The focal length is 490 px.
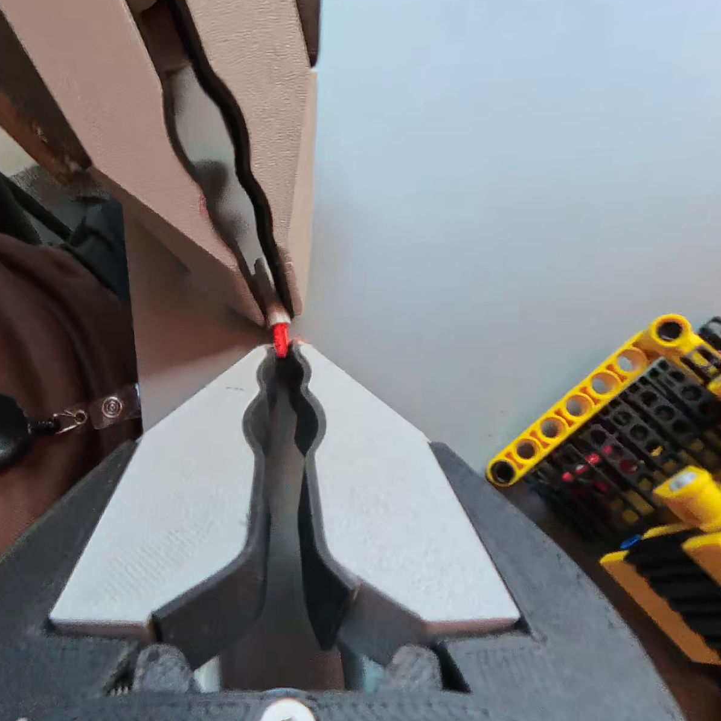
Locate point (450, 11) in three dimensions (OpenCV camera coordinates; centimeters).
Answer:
(2.8, -12.1, 18.9)

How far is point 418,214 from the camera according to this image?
0.543 ft

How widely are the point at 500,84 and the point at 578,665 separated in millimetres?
173

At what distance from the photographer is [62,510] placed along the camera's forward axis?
7.1cm

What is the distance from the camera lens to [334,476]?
0.287 ft

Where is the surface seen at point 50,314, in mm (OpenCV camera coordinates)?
(-151, -22, 215)

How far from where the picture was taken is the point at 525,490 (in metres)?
0.14

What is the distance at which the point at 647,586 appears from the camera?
0.10m

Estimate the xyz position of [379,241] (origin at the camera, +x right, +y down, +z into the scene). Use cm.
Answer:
(0.4, -3.7, 16.4)

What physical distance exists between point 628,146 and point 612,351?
6.5 centimetres

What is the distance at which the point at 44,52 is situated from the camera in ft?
0.34

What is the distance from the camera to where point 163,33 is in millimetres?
152

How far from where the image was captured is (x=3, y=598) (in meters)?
0.06

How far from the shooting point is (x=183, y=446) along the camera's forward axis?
0.09 m
